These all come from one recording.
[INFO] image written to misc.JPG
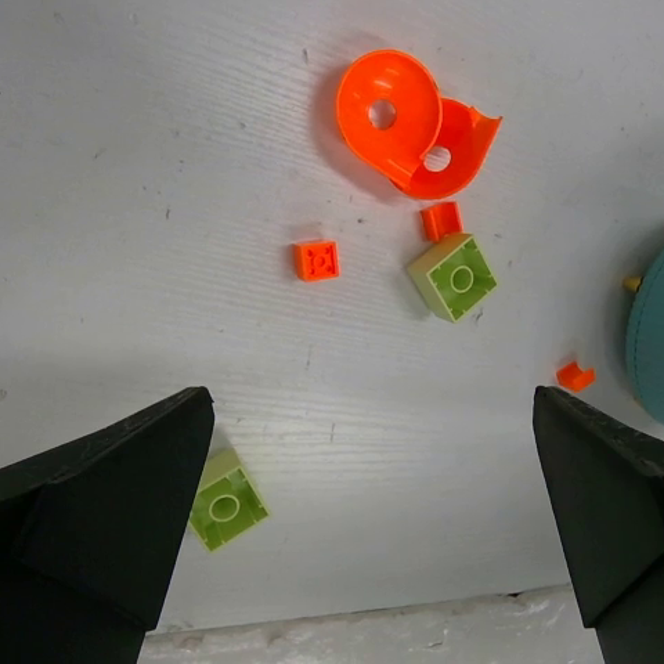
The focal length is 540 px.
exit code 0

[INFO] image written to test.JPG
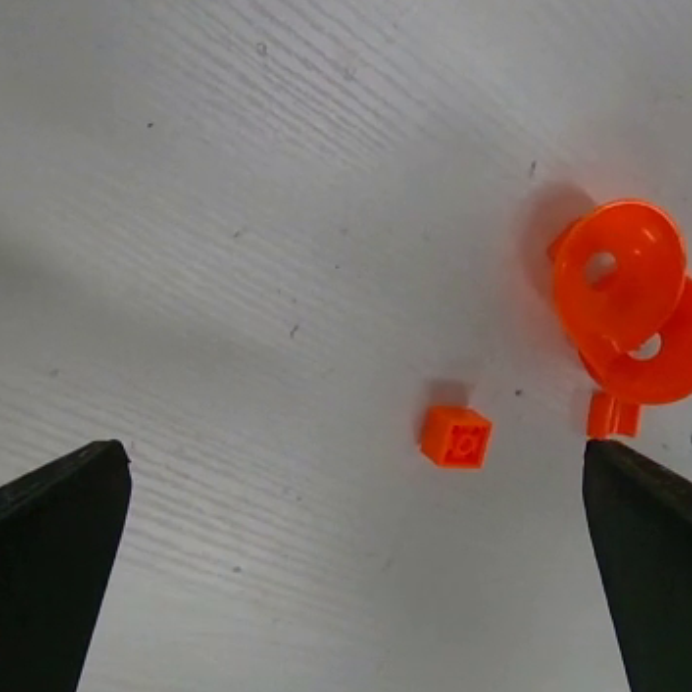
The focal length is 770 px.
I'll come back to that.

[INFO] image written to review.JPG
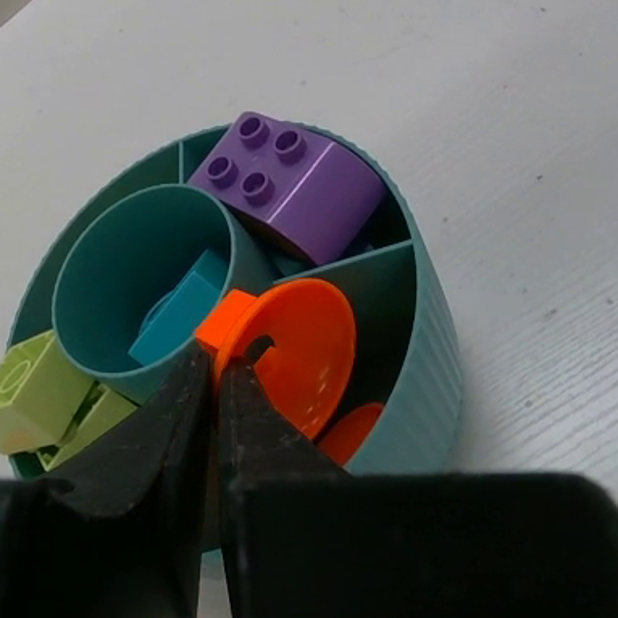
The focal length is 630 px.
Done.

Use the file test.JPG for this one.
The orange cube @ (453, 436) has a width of 2.1 cm.
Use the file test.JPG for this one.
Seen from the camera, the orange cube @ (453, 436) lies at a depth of 23.8 cm.
